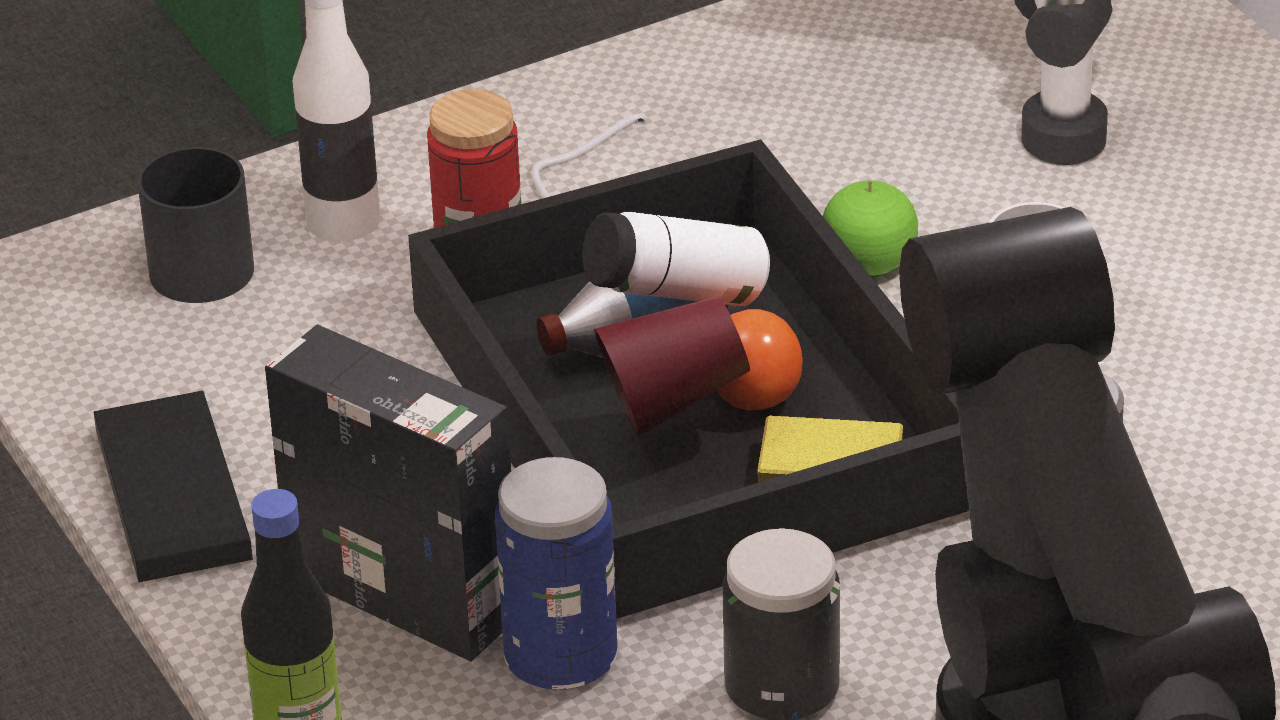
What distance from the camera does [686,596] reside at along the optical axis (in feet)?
9.648

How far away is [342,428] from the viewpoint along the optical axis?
2837 mm

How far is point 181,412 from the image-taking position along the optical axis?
309.1cm

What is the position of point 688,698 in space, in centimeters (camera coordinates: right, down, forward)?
(3.4, 23.6, 285.8)

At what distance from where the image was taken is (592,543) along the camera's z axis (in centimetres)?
279.1

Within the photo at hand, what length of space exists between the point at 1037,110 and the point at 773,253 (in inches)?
10.43

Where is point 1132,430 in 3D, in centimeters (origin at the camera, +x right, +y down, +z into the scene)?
(37.0, 5.3, 307.6)

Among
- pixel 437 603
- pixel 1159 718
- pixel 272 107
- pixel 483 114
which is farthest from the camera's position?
pixel 272 107

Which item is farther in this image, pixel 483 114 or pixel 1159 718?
pixel 483 114

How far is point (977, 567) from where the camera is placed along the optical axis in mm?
2712

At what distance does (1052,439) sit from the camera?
2.661 metres

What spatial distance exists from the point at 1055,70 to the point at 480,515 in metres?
0.736

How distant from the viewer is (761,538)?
281.3 cm

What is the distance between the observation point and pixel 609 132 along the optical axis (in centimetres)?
339.2

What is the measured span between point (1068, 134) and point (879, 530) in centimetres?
49.3

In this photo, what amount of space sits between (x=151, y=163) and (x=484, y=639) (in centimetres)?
55.5

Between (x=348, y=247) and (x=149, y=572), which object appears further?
(x=348, y=247)

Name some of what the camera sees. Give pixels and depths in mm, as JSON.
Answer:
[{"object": "cup", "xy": [671, 359], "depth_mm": 2987}]
